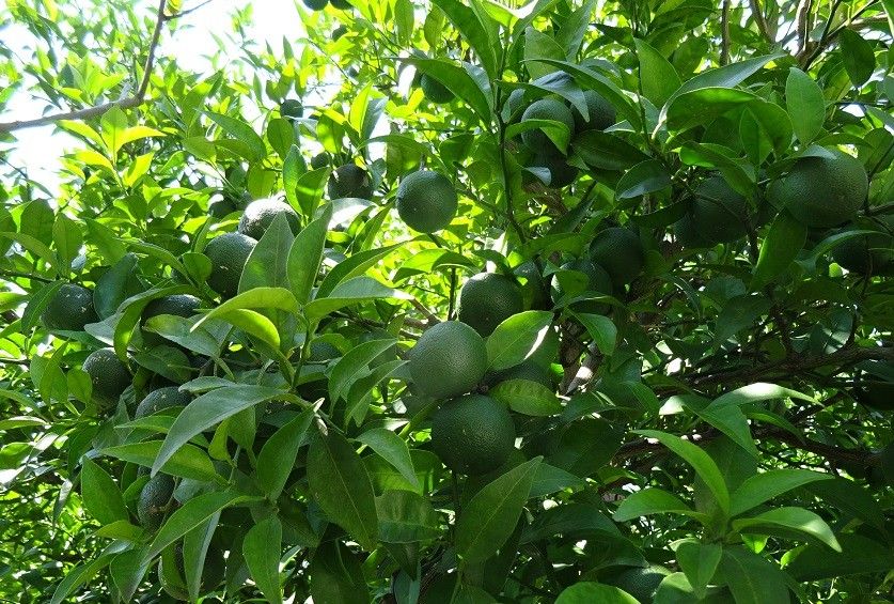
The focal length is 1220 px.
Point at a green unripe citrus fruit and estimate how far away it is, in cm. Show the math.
Pixel: (822, 189)
Edge pixels: (770, 199), (868, 181)
Size in pixels = √((868 − 770)² + (199 − 181)²) = 100 px
Real size ≈ 5.9 cm
Distance = focal length × real size ÷ size in pixels = 1220 × 5.9 ÷ 100 = 72.0 cm
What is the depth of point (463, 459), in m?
0.694
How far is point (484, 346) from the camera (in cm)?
71.2
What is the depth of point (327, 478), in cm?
66.2
